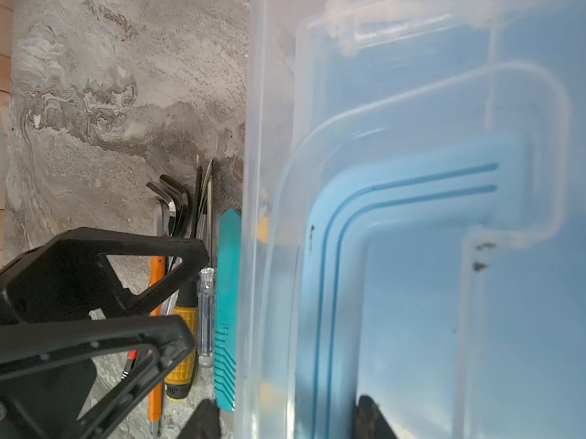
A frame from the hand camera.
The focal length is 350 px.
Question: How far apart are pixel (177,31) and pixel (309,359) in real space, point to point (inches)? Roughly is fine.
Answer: 12 in

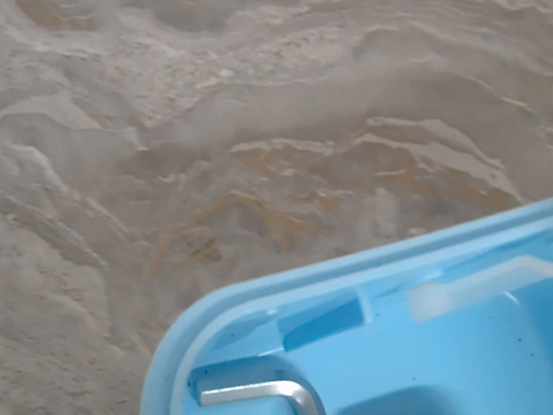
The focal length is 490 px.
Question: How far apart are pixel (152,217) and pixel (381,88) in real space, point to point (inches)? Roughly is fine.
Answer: 4 in

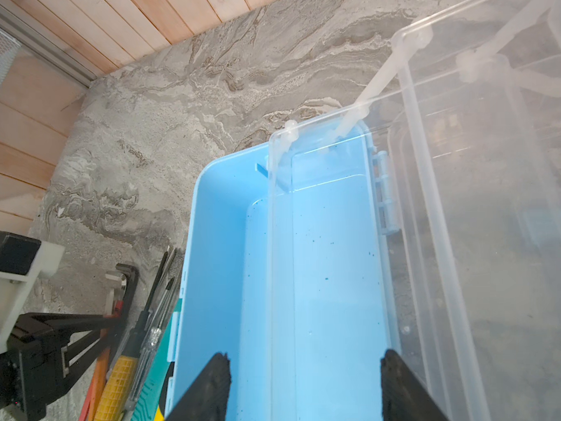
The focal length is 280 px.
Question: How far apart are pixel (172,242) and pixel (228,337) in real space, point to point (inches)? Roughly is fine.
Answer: 6 in

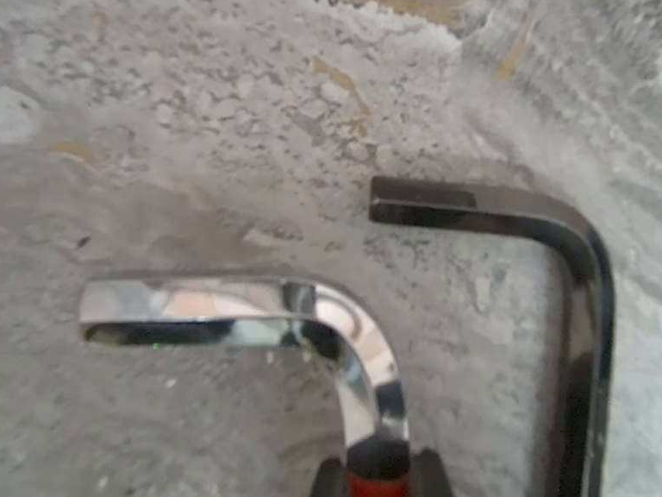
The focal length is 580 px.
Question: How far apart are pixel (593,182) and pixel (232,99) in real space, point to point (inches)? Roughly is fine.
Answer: 3 in

